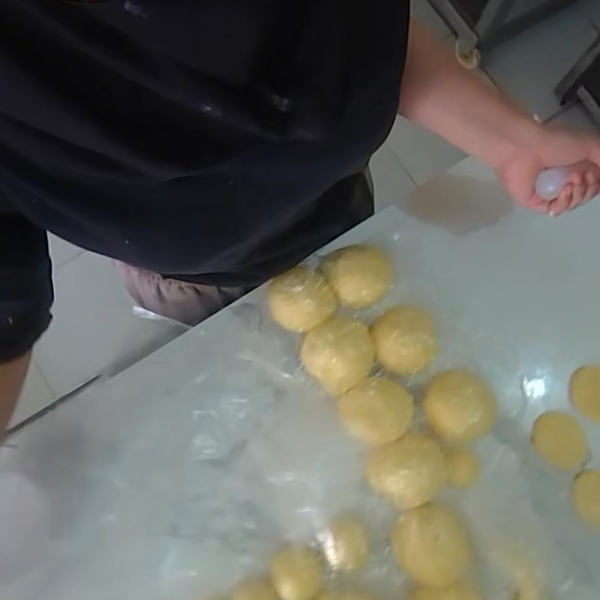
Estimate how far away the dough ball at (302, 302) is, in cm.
48.8
